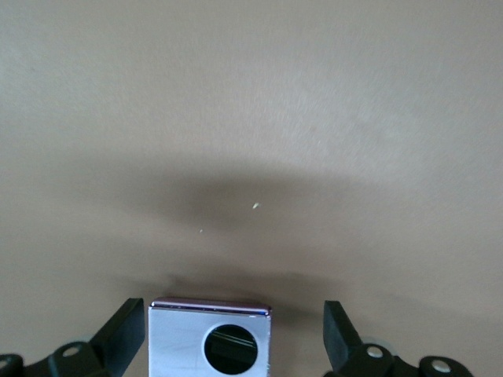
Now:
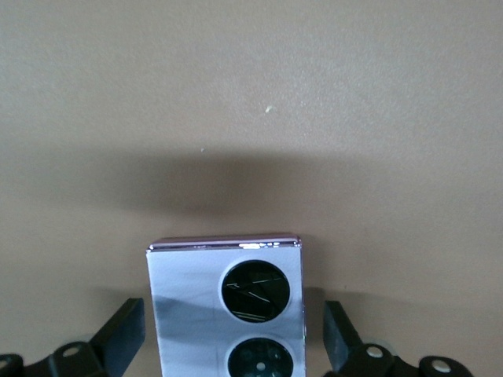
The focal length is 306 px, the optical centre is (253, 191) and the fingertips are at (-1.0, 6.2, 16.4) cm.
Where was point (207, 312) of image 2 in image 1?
[190, 361]
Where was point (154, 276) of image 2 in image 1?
[153, 327]
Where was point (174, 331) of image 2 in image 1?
[163, 373]
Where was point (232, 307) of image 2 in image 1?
[211, 360]
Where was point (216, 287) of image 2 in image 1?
[200, 342]
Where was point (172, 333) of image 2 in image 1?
[161, 375]
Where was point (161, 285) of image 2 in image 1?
[157, 336]
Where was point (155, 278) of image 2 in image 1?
[153, 329]
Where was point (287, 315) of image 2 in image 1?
[254, 371]
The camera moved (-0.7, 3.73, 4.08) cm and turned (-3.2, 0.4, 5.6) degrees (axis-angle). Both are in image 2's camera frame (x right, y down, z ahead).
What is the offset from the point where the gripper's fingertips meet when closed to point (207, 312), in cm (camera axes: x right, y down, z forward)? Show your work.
Same point in image 1: (190, 361)
Lens distortion: small
With the camera's turn undone = (190, 361) rotated by (3.2, -0.4, -5.6) degrees = (205, 345)
Shift in y = 345 − 312 = 33 px
Pixels from centre = 345 − 191 = 154 px
Depth = (focal length × move down − pixels from centre × move ahead) ÷ shift = (306 × 3.73 − 154 × 4.08) ÷ 33 = (1141.38 − 628.32) ÷ 33 = 513.06 ÷ 33 = 15.5 cm
Right of the camera = (x − centre x) × depth ÷ focal length = (207 − 253) × 15.5 ÷ 306 = -2.3 cm
Down from the camera = (y − centre y) × depth ÷ focal length = (312 − 191) × 15.5 ÷ 306 = 6.1 cm
Offset = (right, down, depth) − fingertips = (-2.3, 6.1, 15.5) − (-1.0, 6.2, 16.4) = (-1.3, -0.1, -0.9) cm
Is that point where the fingertips would close? yes
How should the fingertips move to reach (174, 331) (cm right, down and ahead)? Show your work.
Same point in image 1: (163, 373)
Lens distortion: small, but the parallax is too slight for a reliable depth
Depth ≈ 14.9 cm
Right of the camera = (x − centre x) × depth ÷ focal length = (174 − 253) × 14.9 ÷ 306 = -3.8 cm
Down from the camera = (y − centre y) × depth ÷ focal length = (331 − 191) × 14.9 ÷ 306 = 6.8 cm
Offset = (right, down, depth) − fingertips = (-3.8, 6.8, 14.9) − (-1.0, 6.2, 16.4) = (-2.8, 0.6, -1.5) cm
Is that point where the fingertips would close? maybe
